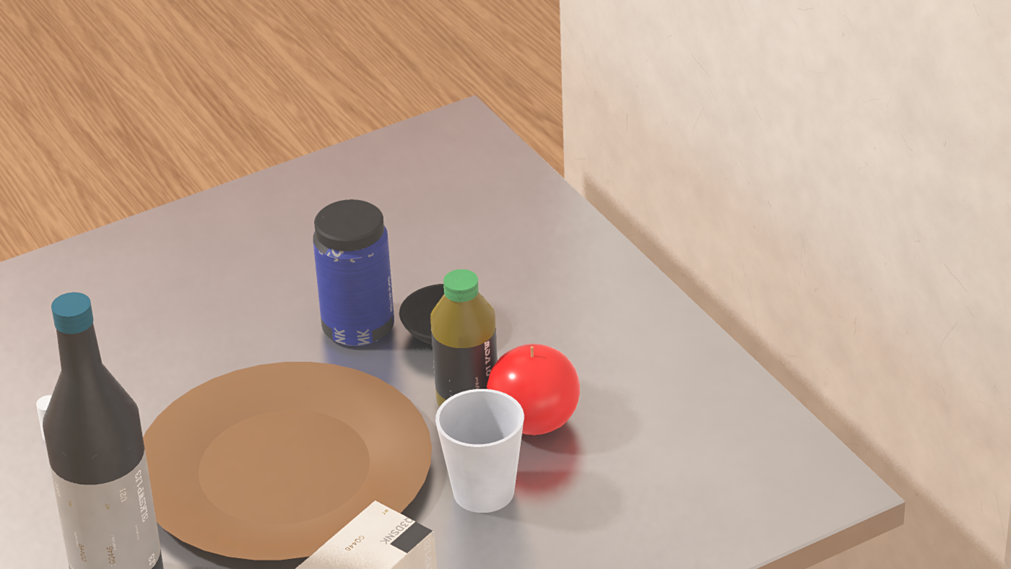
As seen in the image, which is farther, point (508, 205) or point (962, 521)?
point (508, 205)

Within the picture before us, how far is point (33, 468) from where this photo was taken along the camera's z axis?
232.9 centimetres

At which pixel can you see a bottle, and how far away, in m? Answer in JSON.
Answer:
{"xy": [97, 453], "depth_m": 2.066}

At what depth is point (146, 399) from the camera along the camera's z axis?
94.41 inches

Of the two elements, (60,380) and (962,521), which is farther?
(962,521)

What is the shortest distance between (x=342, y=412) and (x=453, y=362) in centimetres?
11.6

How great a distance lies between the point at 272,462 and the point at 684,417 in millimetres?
366

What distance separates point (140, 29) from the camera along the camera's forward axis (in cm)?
452.7

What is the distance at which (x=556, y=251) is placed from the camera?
2.551 meters

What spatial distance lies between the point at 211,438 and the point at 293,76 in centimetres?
210.5

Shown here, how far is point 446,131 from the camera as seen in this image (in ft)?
8.919

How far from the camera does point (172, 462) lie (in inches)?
91.07

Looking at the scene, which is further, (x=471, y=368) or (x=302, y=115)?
(x=302, y=115)

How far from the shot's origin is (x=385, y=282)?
2.417 metres

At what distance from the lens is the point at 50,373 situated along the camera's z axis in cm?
243.2

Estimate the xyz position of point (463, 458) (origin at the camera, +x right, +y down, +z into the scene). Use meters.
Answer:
(-0.035, 0.146, 2.218)

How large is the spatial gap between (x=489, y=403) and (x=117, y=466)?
13.61 inches

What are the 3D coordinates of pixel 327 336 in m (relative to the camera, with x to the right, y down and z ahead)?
(-0.164, 0.048, 2.451)

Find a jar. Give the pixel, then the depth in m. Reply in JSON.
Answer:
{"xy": [353, 272], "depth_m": 2.388}
